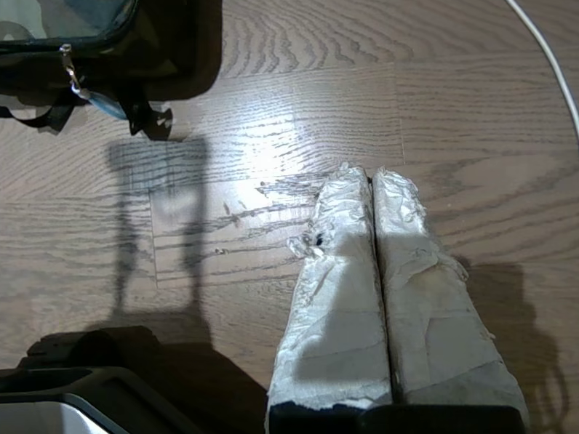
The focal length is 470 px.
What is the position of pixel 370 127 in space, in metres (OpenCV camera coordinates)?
(0.101, -0.110, 0.574)

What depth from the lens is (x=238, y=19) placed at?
1.972 feet

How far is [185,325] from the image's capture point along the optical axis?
609mm

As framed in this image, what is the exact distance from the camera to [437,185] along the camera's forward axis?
0.561 meters

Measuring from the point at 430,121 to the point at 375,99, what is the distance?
73 mm

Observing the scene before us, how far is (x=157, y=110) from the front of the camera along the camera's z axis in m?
0.617

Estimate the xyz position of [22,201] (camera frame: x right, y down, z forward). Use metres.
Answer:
(-0.347, -0.021, 0.643)

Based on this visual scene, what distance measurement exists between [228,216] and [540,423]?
1.507 ft

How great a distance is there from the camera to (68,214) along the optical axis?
2.077 ft

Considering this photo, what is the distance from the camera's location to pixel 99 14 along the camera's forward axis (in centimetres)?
45.1

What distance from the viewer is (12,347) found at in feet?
2.114

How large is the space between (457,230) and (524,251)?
8.4 cm

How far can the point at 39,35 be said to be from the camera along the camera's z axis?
1.498 feet

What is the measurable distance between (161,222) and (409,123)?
0.336 m

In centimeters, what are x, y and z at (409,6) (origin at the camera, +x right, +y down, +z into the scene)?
(15.0, -26.1, 56.8)

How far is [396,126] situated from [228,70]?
0.737 feet

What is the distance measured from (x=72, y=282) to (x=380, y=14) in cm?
52.0

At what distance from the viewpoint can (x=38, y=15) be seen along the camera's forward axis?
45.6 cm
